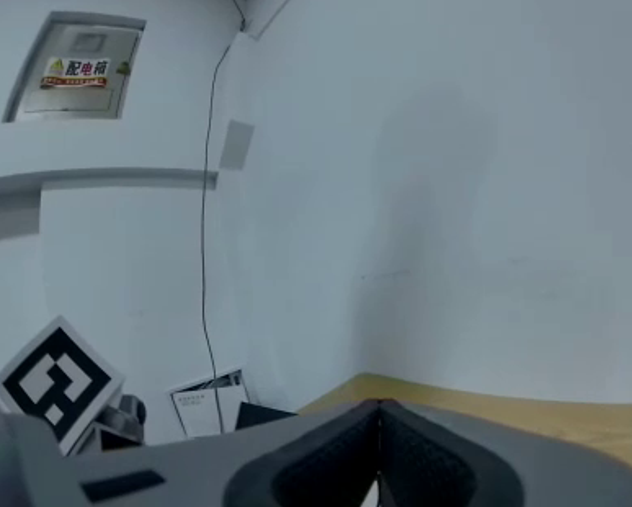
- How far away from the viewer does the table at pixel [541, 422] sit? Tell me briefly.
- 208mm from the camera.
